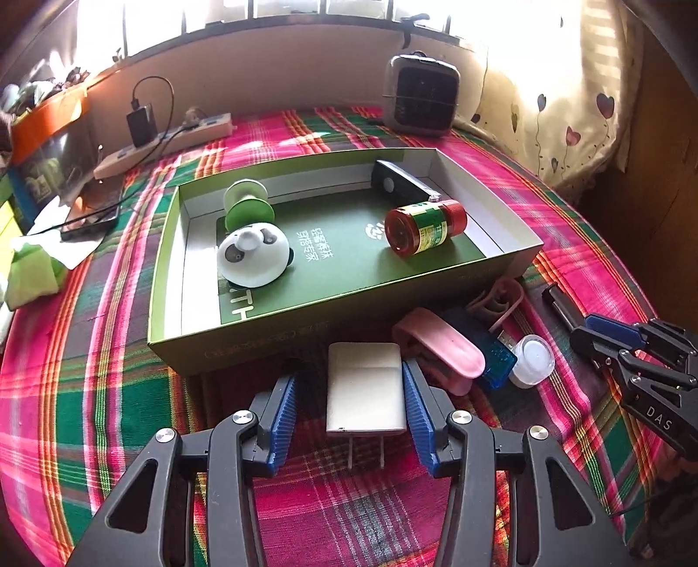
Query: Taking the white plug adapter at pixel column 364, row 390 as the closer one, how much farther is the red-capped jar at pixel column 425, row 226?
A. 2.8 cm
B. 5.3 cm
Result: B
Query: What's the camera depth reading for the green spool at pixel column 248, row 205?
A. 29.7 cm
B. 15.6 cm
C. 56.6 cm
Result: B
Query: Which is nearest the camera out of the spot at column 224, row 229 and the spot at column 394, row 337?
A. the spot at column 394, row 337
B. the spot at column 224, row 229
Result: A
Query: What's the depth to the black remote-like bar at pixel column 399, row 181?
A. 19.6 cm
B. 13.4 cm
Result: A
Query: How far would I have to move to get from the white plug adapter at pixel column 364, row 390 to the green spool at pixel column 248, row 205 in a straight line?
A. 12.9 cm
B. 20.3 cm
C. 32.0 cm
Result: A
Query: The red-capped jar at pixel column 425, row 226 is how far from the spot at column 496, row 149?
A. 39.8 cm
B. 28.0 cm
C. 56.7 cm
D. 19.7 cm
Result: A
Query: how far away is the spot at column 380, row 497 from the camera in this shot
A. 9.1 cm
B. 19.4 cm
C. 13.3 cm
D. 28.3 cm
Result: A
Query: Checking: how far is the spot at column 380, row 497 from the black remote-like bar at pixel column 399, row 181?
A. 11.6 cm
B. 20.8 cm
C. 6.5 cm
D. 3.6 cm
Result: B
